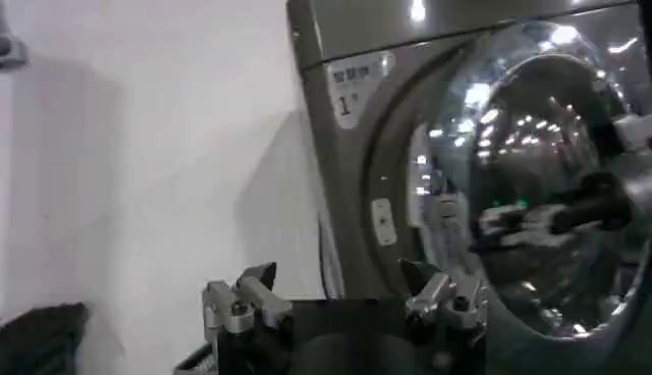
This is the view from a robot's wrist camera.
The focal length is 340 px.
how far away is point column 19, row 67 from the camera in this shot
(A) 0.74 metres
(B) 0.40 metres
(C) 1.38 metres
(D) 2.55 metres
(C) 1.38 metres
From this vantage point, how far off is point column 122, row 29?
(A) 0.67 metres
(B) 2.92 metres
(C) 1.40 metres
(C) 1.40 metres
Work out how far point column 295, row 188 is from point column 183, row 64.
(A) 2.04 metres
(B) 3.47 metres
(C) 0.70 metres
(D) 1.20 metres
(C) 0.70 metres
Range to point column 183, row 64?
(A) 2.98 metres
(B) 13.28 metres
(C) 6.29 metres
(D) 1.41 metres
(D) 1.41 metres
distance camera point column 63, row 167
(A) 2.47 metres
(B) 1.37 metres
(C) 0.76 metres
(D) 4.45 metres
(B) 1.37 metres
Which is farther from the spot the photo was taken from, point column 295, row 188 or point column 600, row 181?
(A) point column 600, row 181
(B) point column 295, row 188
(B) point column 295, row 188
From where this photo was taken, how far away is point column 178, row 98?
(A) 0.52 metres
(B) 0.31 metres
(C) 0.85 metres
(D) 1.40 metres
(D) 1.40 metres
